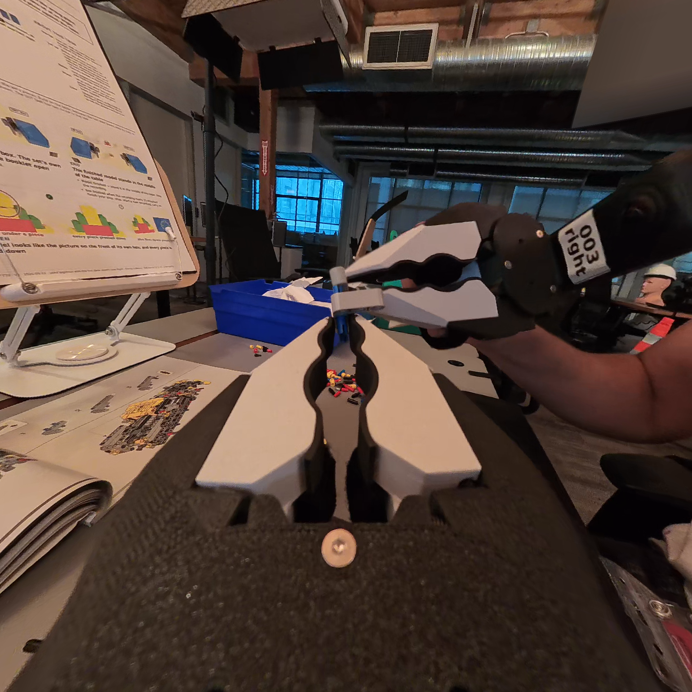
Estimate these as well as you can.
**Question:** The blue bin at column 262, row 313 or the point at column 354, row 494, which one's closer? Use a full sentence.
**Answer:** Of the two, the point at column 354, row 494 and the blue bin at column 262, row 313, the one nearest the camera is the point at column 354, row 494.

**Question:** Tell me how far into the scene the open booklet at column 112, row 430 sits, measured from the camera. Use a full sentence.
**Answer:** The distance from the camera to the open booklet at column 112, row 430 comes out to 30.8 centimetres.

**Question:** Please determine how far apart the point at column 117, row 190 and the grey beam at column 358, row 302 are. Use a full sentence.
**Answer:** Measured in 3D, the distance from the point at column 117, row 190 to the grey beam at column 358, row 302 is 50.6 centimetres.

